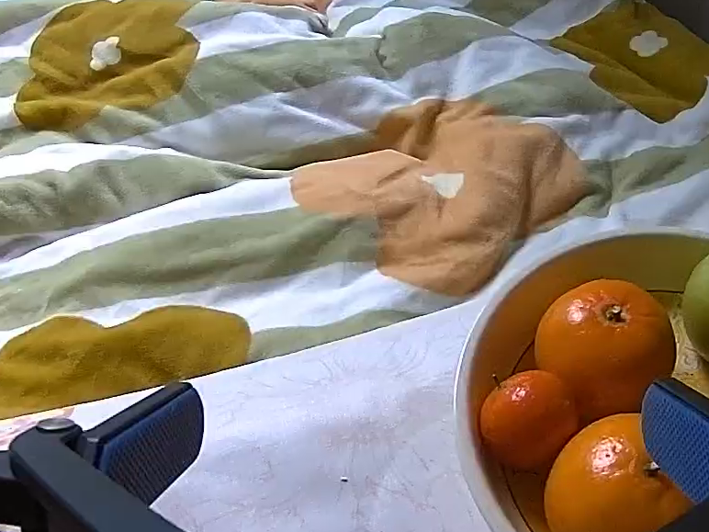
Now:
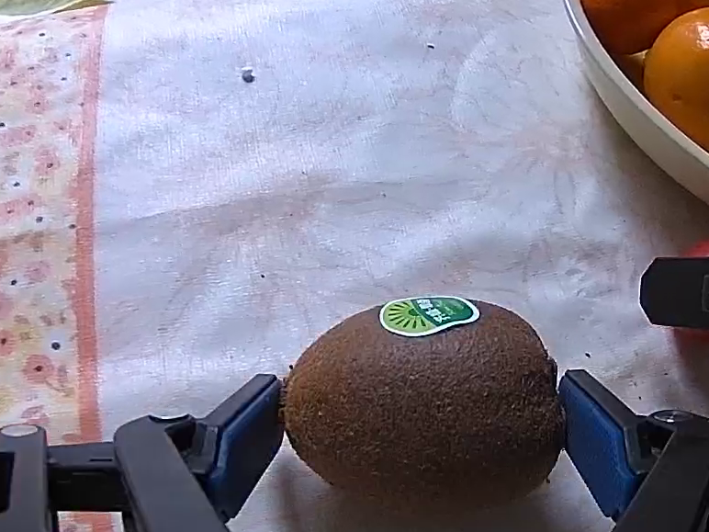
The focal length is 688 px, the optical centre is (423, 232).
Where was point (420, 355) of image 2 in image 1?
out of view
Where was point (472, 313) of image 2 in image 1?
out of view
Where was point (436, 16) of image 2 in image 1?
[348, 437]
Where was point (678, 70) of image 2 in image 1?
[567, 517]
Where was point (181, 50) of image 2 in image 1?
hidden
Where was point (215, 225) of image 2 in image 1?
out of view
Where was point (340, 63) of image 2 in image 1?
[260, 515]
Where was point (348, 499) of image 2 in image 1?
out of view
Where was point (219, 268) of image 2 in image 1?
out of view
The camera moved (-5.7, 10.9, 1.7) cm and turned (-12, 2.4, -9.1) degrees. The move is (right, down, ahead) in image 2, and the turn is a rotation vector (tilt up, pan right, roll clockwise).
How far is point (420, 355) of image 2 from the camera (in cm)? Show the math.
In image 1: out of view, so can't triangulate
Depth by eye: about 13.3 cm
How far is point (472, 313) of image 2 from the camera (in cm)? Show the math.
In image 1: out of view, so can't triangulate
Depth by eye: about 14.4 cm
